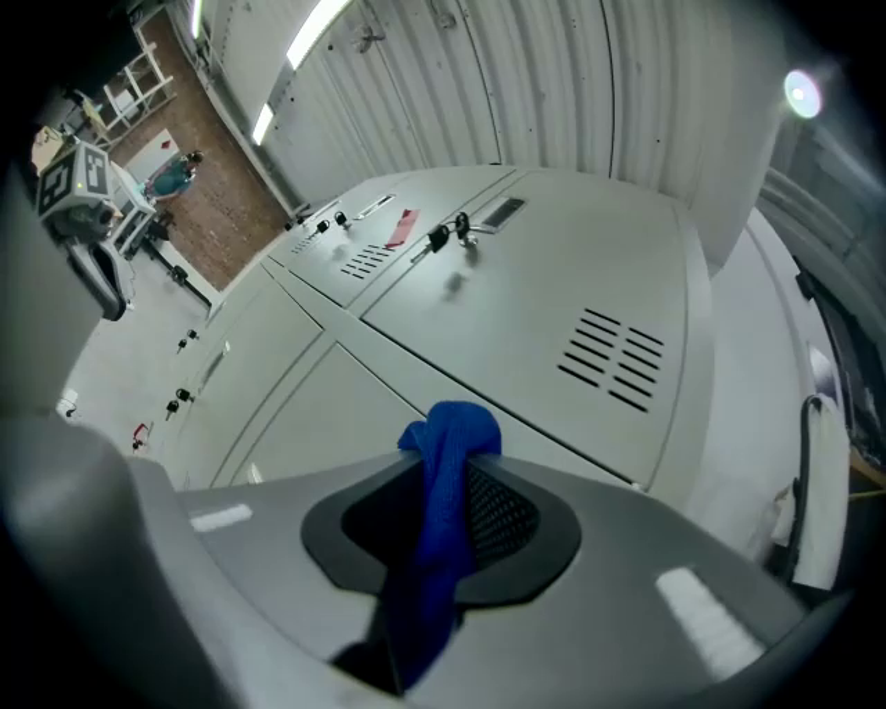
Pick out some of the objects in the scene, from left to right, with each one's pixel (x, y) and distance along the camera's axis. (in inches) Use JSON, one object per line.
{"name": "red tape strip", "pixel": [409, 218], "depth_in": 11.0}
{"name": "grey metal locker", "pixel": [569, 317], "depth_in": 5.3}

